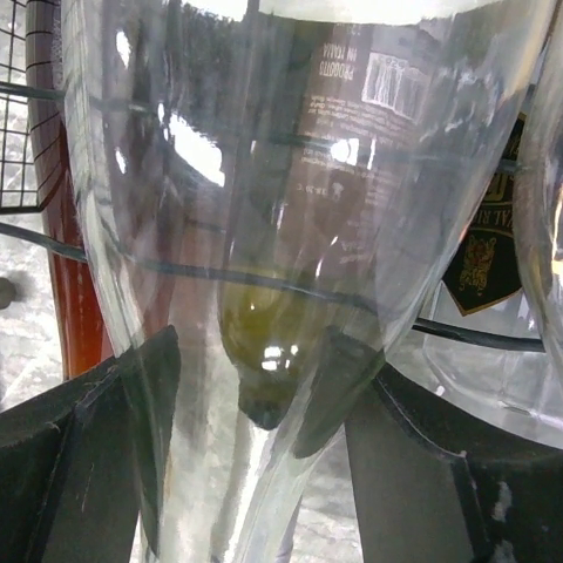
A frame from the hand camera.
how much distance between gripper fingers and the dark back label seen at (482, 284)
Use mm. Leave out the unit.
80
